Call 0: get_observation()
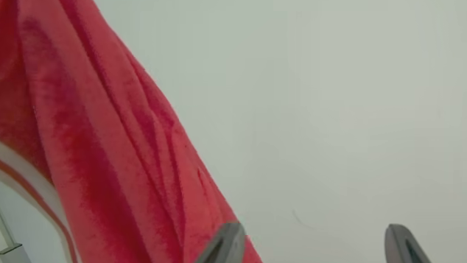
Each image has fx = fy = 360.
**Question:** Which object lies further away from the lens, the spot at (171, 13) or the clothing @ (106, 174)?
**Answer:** The spot at (171, 13).

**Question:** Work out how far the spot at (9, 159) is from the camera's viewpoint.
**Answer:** 17.7 cm.

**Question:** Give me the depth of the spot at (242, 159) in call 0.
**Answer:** 65.9 cm.

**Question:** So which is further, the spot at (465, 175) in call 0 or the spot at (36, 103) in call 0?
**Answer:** The spot at (465, 175) in call 0.

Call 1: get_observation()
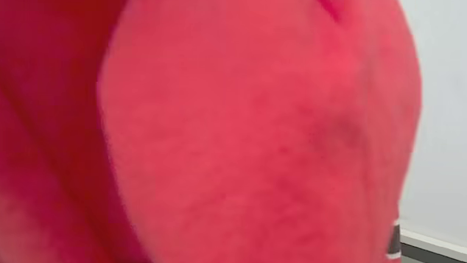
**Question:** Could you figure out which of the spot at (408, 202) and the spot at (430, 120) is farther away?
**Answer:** The spot at (408, 202).

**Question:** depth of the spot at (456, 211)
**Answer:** 55.6 cm.

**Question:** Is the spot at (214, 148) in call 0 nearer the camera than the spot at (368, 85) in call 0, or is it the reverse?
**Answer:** The spot at (368, 85) in call 0.

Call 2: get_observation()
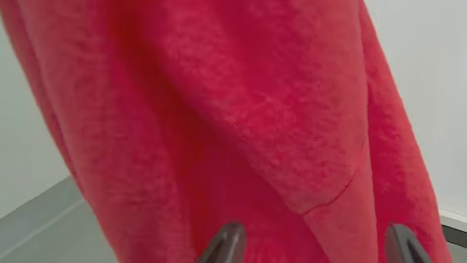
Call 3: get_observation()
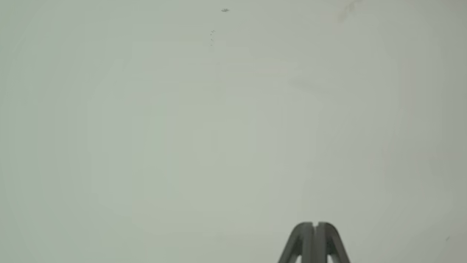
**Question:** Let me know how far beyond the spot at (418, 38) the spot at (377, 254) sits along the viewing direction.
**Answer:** 9.5 cm.

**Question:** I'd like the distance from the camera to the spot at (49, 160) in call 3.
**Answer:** 63.5 cm.

